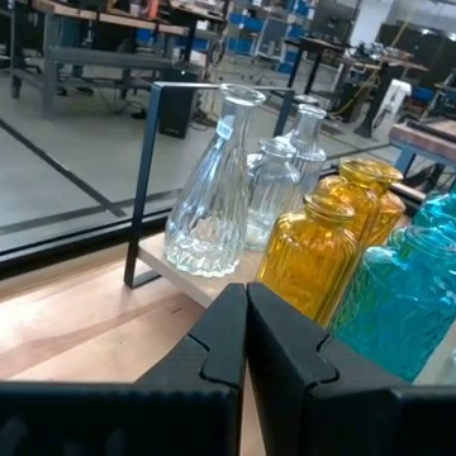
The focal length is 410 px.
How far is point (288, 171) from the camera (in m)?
0.359
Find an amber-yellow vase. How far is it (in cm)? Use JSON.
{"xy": [312, 251], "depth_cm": 26.9}
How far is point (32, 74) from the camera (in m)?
3.517
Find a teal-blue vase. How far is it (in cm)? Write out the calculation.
Position in the image: (416, 284)
Endpoints: (361, 263), (448, 329)
Size in the image = sqrt((448 - 361)**2 + (329 - 263)**2) = 109 px
Real size ~ 6.1 cm
Distance from the camera = focal length * real size / size in the image = 410 * 6.1 / 109 = 22.9 cm
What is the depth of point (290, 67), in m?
4.709
